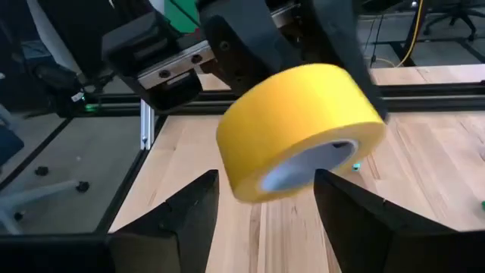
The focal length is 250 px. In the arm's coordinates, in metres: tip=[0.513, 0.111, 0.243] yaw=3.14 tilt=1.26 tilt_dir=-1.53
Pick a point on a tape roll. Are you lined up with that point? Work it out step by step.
Tape roll: pixel (302, 129)
Where the gripper would land, going straight down: (272, 179)
Gap right in the picture ~ 0.010 m
Gap up in the picture ~ -0.015 m (as if seen from straight overhead; perspective puts the point's pixel above the landing spot)
Picture right, in the arm's axes = (cos(yaw), sin(yaw)) = (cos(3.14), sin(3.14)) = (-1.000, 0.002)
Picture up, in the arm's axes = (-sin(yaw), cos(yaw)) = (-0.002, -1.000)
Move = gap right * picture right + gap up * picture up = 0.010 * (-1.000, 0.002) + (-0.015) * (-0.002, -1.000) = (-0.010, 0.015) m
Goal = tip + move = (0.513, 0.111) + (-0.010, 0.015) = (0.503, 0.126) m
Distance to move = sqrt((-0.010)**2 + 0.015**2) = 0.018 m
Lined up (within 0.02 m)? 0.018 < 0.02, so yes
